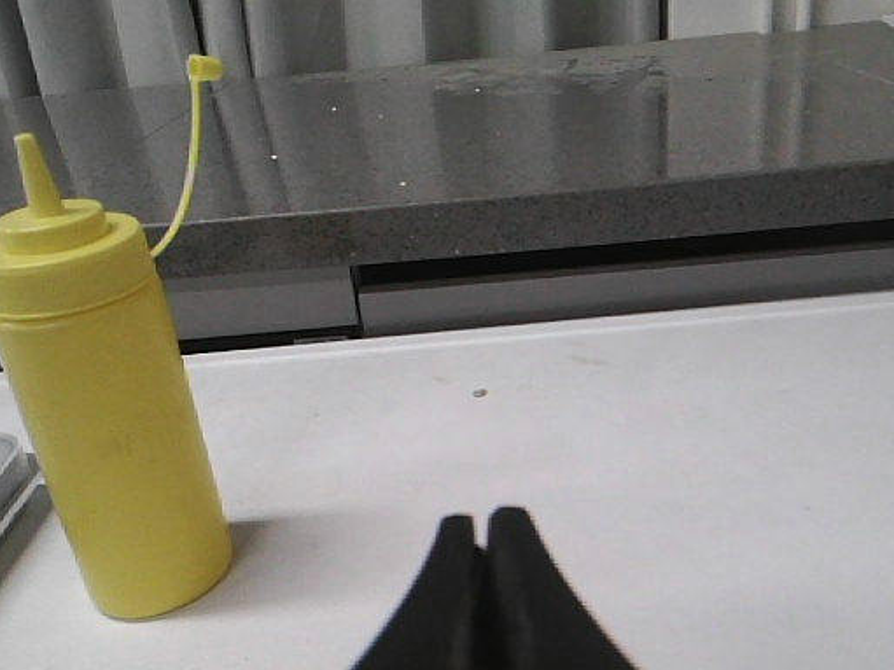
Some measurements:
how far is the bottle at (65, 279) in front of gripper along the direction its pointing
(in cm) Leave out the unit. -> 19
Looking at the gripper, is the bottle at (65, 279) off to its left or its right? -> left
